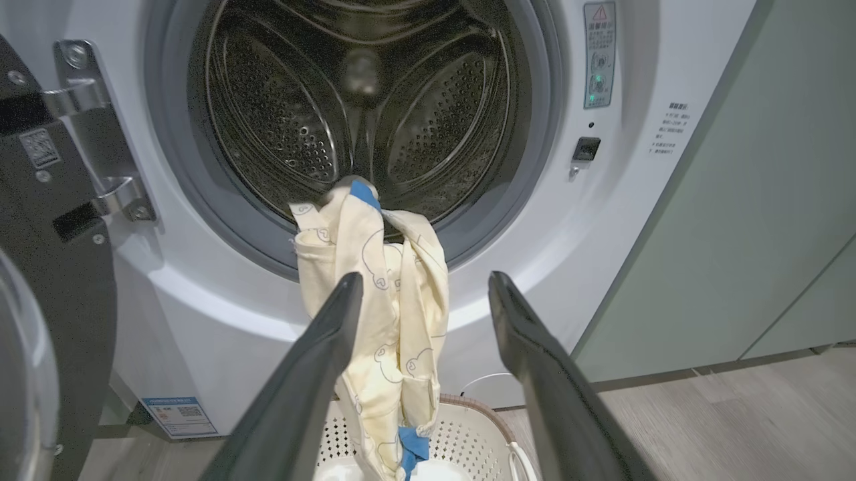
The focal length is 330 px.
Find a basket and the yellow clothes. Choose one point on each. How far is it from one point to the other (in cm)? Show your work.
Basket: at (469, 428), depth ≈ 45.1 cm
Yellow clothes: at (375, 320), depth ≈ 35.9 cm
Difference in the image plane ≈ 21.1 cm
Depth difference = 45.1 - 35.9 = 9.2 cm
Total distance = √(difference in the image plane² + depth difference²) = √(21.1² + 9.2²) = 23.0 cm
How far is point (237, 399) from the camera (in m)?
0.44
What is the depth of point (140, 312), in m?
0.32
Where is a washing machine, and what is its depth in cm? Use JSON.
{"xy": [601, 220], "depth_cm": 34.0}
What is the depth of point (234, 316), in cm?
35.2
